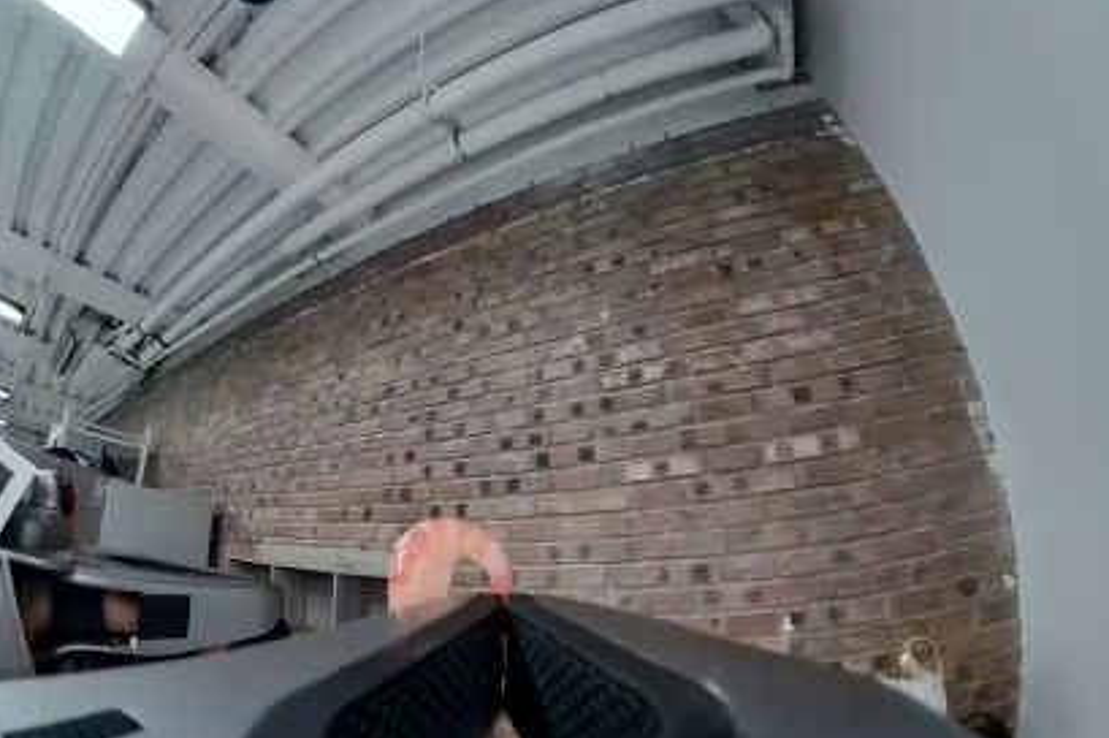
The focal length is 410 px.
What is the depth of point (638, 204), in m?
1.123
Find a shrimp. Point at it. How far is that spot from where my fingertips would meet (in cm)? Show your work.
Where the fingertips would meet: at (476, 587), depth ≈ 10.7 cm
Shrimp: at (421, 568), depth ≈ 11.9 cm
Ahead = object depth − fingertip depth = 11.9 − 10.7 = 1.2 cm
Right of the fingertips ≈ -1.8 cm
Down from the fingertips ≈ 0.0 cm
Straight-line distance = √(ahead² + right² + down²) = √(1.2² + (-1.8)² + 0.0²) = 2.2 cm
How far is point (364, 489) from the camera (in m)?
1.263
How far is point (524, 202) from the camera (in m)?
1.337
